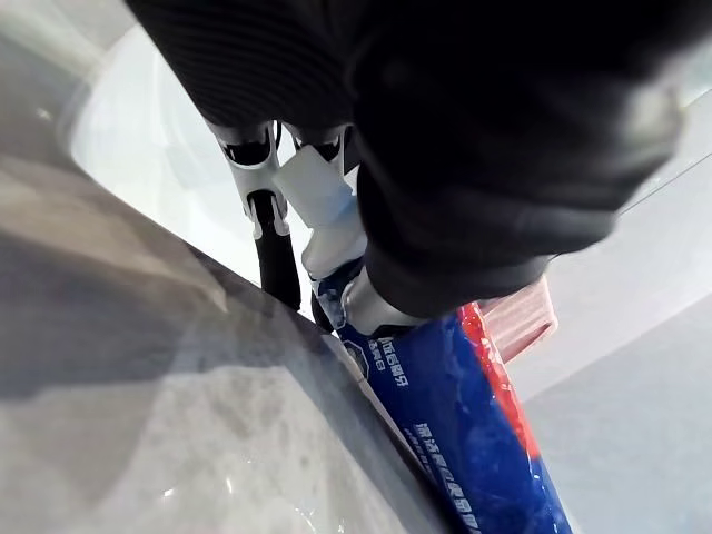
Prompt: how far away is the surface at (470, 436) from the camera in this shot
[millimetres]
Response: 99

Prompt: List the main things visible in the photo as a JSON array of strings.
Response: ["robotic hand", "blue and red tube", "pink object", "grey glossy surface"]

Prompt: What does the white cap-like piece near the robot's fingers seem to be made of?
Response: Plastic, by the look of it

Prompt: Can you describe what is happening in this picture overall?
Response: A robotic hand with black and silver fingers is gripping a blue tube with a red stripe and white printed writing. A grey, glossy surface fills the left side, and a pink object is partly visible behind the tube. The background is mostly white and pale grey.

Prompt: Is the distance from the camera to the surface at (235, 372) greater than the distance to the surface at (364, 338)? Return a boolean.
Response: False

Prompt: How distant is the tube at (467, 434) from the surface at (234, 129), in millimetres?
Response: 111

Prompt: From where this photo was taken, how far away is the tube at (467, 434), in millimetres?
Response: 99

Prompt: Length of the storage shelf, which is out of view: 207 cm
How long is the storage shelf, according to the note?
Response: 207 cm

